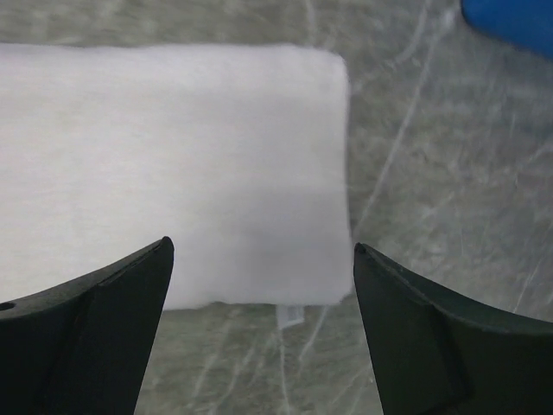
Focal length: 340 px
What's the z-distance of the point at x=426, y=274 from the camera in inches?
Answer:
13.6
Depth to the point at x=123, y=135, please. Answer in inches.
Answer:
9.6
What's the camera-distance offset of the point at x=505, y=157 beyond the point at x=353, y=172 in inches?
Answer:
1.9
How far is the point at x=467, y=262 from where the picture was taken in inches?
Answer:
14.1
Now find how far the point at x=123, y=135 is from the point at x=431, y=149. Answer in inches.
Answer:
11.0
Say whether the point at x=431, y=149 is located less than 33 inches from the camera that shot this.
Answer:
Yes.
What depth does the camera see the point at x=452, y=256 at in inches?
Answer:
13.9
